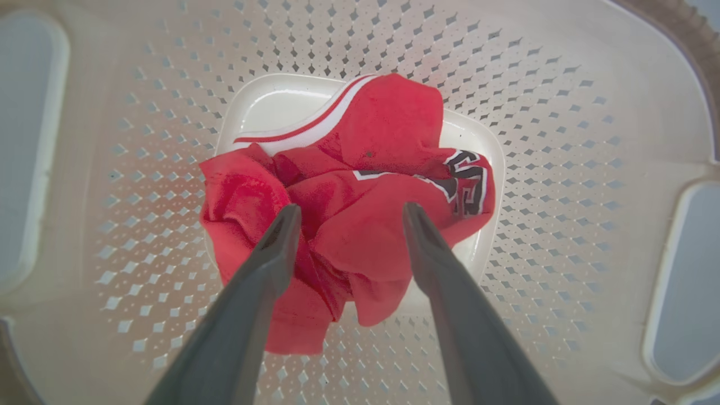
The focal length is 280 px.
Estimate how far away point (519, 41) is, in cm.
14.5
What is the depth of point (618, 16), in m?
0.114
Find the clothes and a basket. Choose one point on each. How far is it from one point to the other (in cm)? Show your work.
Clothes: pixel (382, 129), depth ≈ 19.8 cm
Basket: pixel (562, 101), depth ≈ 17.7 cm
Gap in the image plane ≈ 11.6 cm
Depth gap = 19.8 - 17.7 = 2.1 cm
Total distance = √(gap in the image plane² + depth gap²) = √(11.6² + 2.1²) = 11.8 cm
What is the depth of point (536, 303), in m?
0.209
